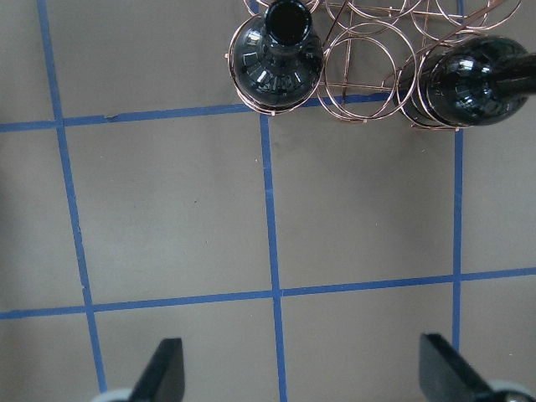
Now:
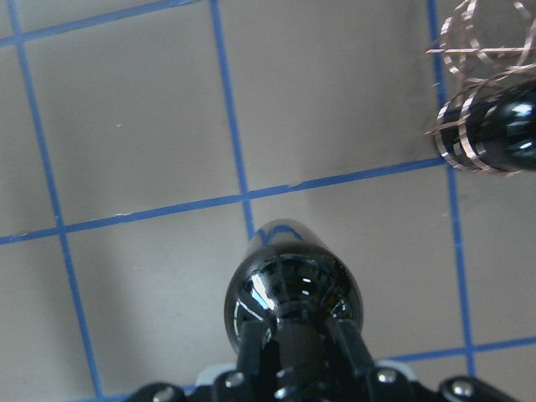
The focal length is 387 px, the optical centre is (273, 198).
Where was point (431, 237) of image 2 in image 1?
[243, 181]
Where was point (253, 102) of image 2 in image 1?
[69, 25]
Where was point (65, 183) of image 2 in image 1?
out of view
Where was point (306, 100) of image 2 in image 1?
[123, 30]
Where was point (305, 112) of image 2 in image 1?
[122, 42]
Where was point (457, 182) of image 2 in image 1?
[270, 130]
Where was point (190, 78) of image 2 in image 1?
out of view
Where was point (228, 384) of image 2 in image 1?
on the gripper
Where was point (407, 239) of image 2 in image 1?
[220, 181]
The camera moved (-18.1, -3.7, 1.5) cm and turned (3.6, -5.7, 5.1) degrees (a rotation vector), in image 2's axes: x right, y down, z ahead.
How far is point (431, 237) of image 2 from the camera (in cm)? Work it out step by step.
Same point in image 1: (243, 181)
Lens distortion: small
Without the rotation = (243, 181) rotated by (-3.6, 5.7, -5.1) degrees = (281, 206)
Shift in x = 281 - 431 = -150 px
Pixels from centre = 281 - 273 = 8 px
Depth = (focal length * move right - pixels from centre * move ahead) / shift = (387 * (-18.1) - 8 * 1.5) / (-150) = (-7004.7 - 12) / (-150) = -7016.7 / (-150) = 46.8 cm
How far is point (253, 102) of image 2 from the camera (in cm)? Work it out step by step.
Same point in image 1: (69, 25)
Lens distortion: small
Without the rotation = (69, 25) rotated by (-3.6, 5.7, -5.1) degrees = (108, 76)
Shift in x = 108 - 253 = -145 px
Pixels from centre = 108 - 273 = -165 px
Depth = (focal length * move right - pixels from centre * move ahead) / shift = (387 * (-18.1) - (-165) * 1.5) / (-145) = (-7004.7 - (-247.5)) / (-145) = -6757.2 / (-145) = 46.6 cm
